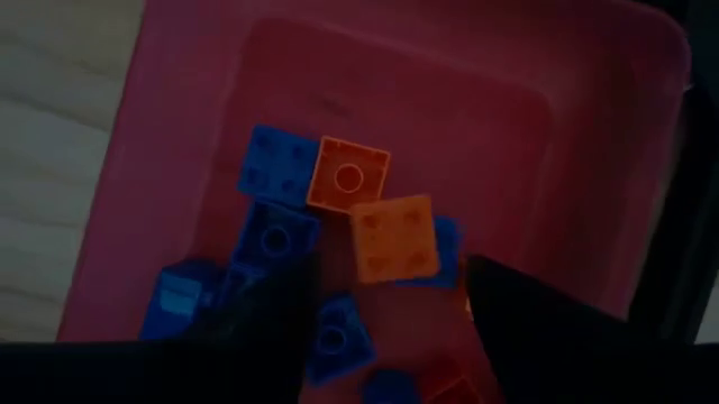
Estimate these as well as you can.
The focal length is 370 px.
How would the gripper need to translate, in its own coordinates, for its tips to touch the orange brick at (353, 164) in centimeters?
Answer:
left: 1.5, up: 1.3, forward: 6.9
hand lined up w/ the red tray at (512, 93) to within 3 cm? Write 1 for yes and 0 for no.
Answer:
0
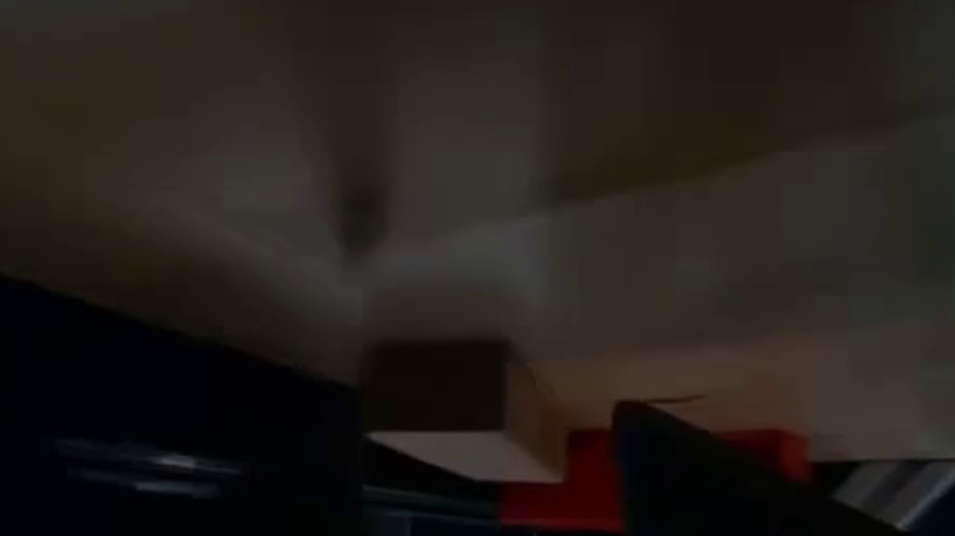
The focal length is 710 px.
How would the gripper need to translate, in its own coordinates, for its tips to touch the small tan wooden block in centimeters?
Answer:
left: 0.7, up: 0.1, forward: 0.6
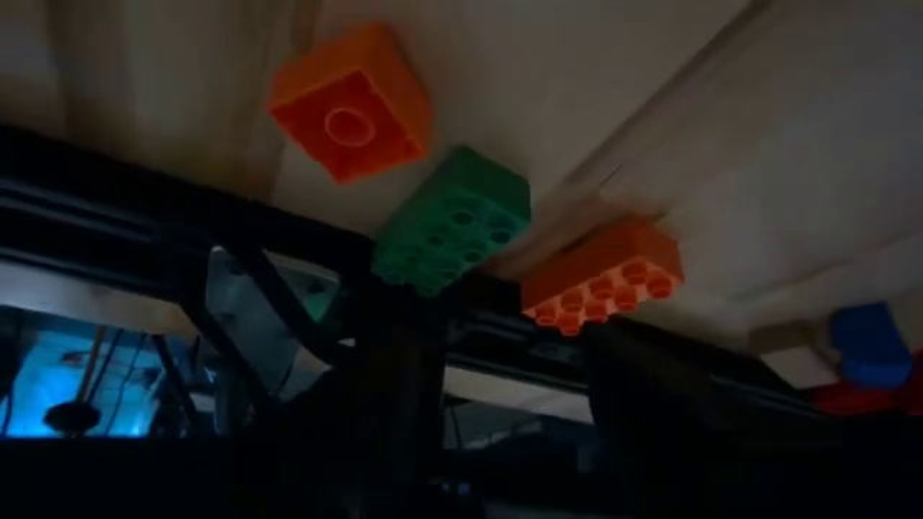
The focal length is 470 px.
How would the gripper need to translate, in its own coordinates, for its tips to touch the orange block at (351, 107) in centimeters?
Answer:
left: 3.9, up: 5.2, forward: 2.9
